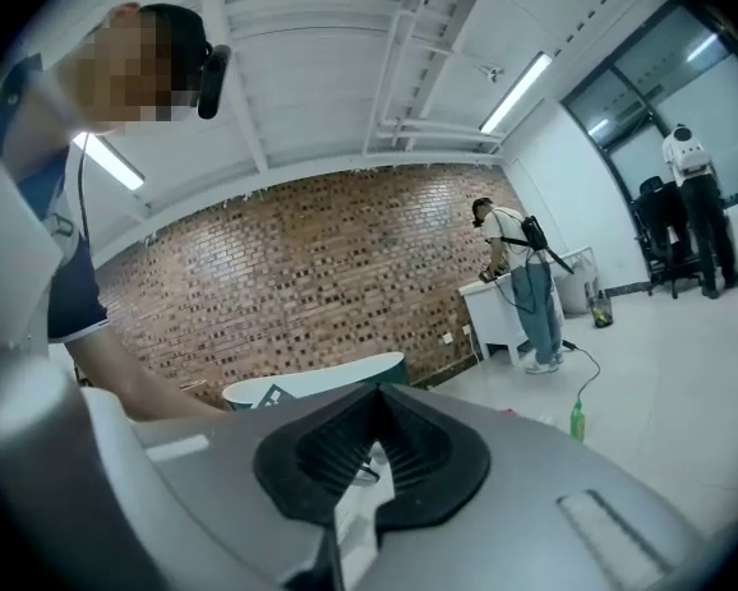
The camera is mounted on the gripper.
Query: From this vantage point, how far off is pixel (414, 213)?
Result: 1921 mm.
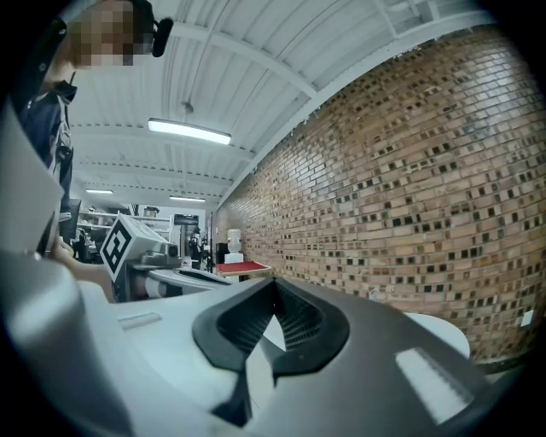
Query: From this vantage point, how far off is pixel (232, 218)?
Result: 3162 mm.
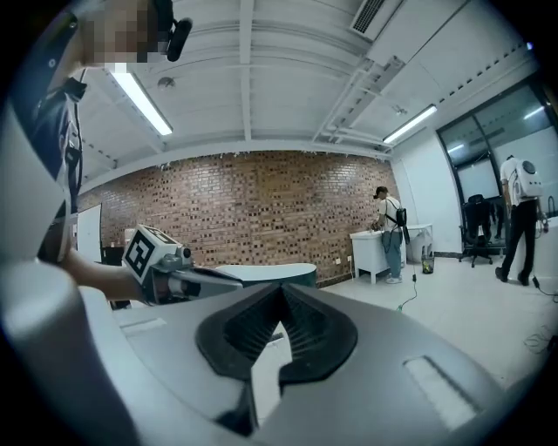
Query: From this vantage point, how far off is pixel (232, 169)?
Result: 1935 mm.
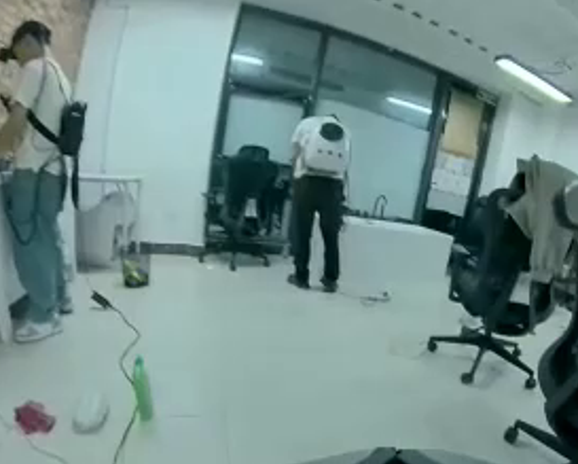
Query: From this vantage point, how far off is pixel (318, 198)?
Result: 2462 mm.
